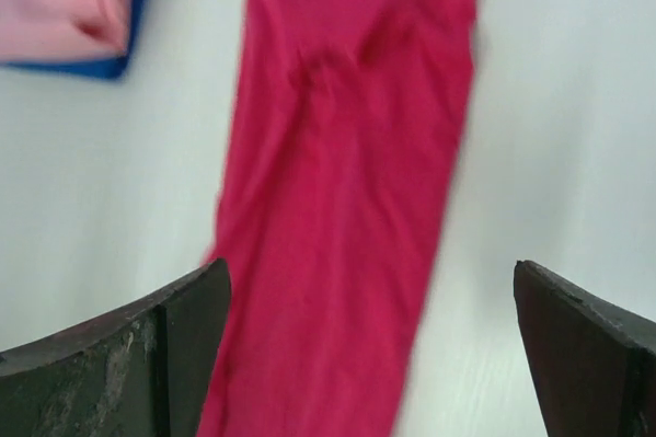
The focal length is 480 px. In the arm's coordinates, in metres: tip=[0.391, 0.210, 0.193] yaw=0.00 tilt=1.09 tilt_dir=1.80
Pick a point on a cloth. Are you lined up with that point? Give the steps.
Cloth: pixel (355, 76)
Going straight down, the gripper lands at: (485, 280)
Offset right in the image ≈ -0.087 m
Offset up in the image ≈ 0.150 m
Image right, in the arm's axes = (cos(yaw), sin(yaw)) = (cos(0.00), sin(0.00)) = (1.000, 0.000)
Image up, in the arm's axes = (-sin(yaw), cos(yaw)) = (0.000, 1.000)
Move = offset right * image right + offset up * image up = -0.087 * (1.000, 0.000) + 0.150 * (0.000, 1.000) = (-0.087, 0.150) m
New position = tip + move = (0.391, 0.210) + (-0.087, 0.150) = (0.304, 0.360) m
Length of the move = sqrt((-0.087)^2 + 0.150^2) = 0.173 m
Lined up (within 0.02 m)? 0.173 >= 0.02, so no
